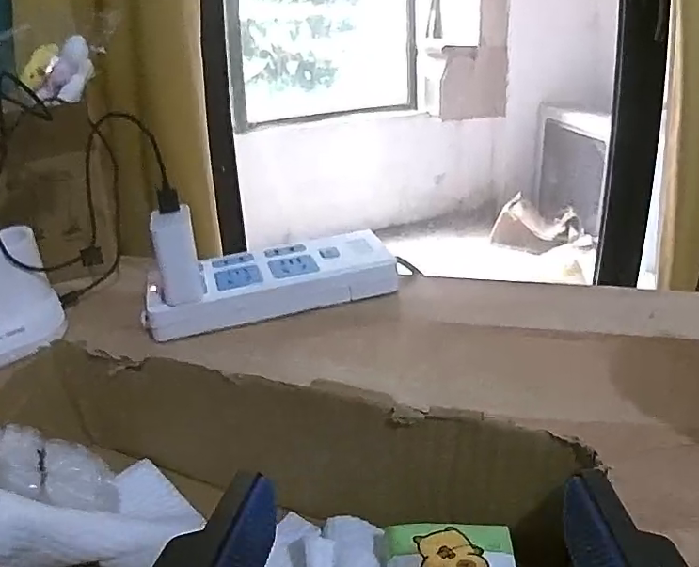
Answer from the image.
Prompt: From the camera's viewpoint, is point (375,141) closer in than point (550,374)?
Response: No.

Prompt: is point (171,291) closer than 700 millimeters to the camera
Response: Yes.

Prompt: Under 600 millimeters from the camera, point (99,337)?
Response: Yes.

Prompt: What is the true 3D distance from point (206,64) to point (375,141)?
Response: About 1727 millimeters.

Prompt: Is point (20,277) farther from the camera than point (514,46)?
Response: No.

